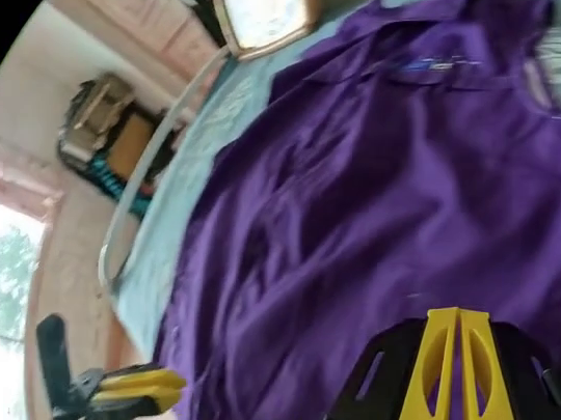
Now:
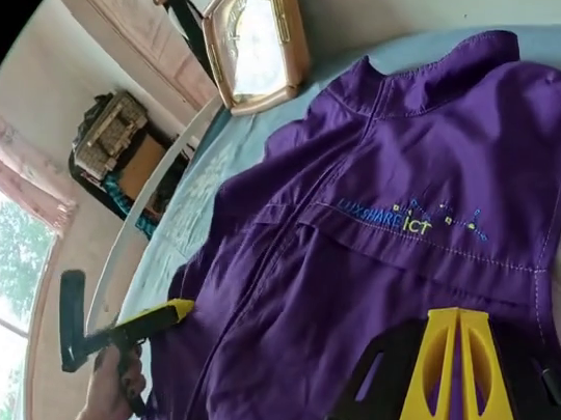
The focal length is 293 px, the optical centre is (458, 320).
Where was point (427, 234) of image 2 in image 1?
[449, 68]
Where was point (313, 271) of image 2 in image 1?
[374, 92]
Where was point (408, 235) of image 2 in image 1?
[437, 69]
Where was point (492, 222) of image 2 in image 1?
[487, 59]
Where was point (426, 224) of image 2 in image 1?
[447, 63]
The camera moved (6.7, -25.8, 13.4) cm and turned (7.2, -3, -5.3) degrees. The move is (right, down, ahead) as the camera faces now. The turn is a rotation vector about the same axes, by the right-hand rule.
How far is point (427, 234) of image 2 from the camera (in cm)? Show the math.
In image 1: (449, 68)
Lens distortion: too large to triangulate
Depth by eye ~ 25.7 cm
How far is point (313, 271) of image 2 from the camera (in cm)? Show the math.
In image 1: (374, 92)
Lens distortion: too large to triangulate
Depth by eye ~ 26.6 cm
